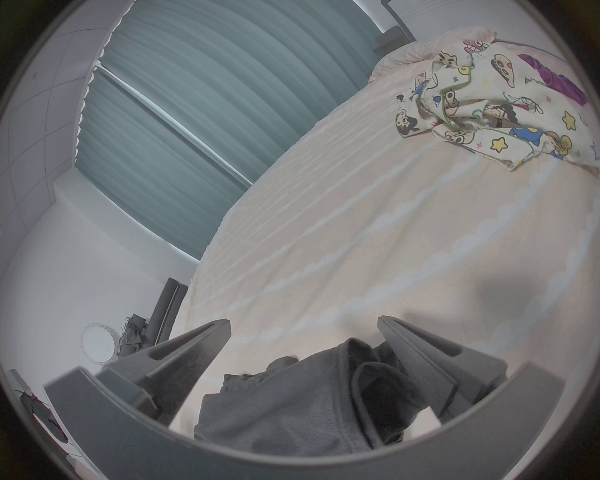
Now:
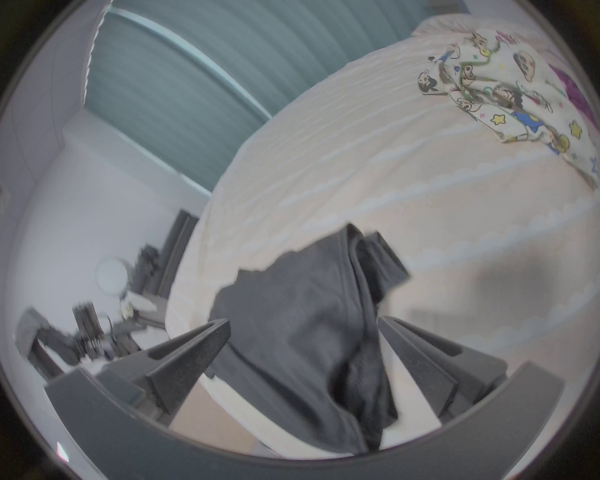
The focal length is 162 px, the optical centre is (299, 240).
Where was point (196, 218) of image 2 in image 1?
[186, 286]
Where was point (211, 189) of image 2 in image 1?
[199, 257]
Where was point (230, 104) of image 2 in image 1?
[213, 173]
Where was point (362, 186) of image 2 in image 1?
[366, 267]
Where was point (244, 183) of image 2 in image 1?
[228, 257]
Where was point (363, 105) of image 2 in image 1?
[342, 162]
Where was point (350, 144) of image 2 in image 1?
[338, 211]
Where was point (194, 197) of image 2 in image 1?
[183, 266]
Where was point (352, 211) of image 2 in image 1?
[359, 304]
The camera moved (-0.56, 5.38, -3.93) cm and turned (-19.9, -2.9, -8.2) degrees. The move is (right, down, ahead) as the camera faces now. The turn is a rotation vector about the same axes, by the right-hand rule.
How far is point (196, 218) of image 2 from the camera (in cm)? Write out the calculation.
Match in image 1: (186, 286)
Lens distortion: too large to triangulate
Depth ~ 203.9 cm
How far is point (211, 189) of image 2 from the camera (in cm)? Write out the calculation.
Match in image 1: (199, 257)
Lens distortion: too large to triangulate
Depth ~ 223.7 cm
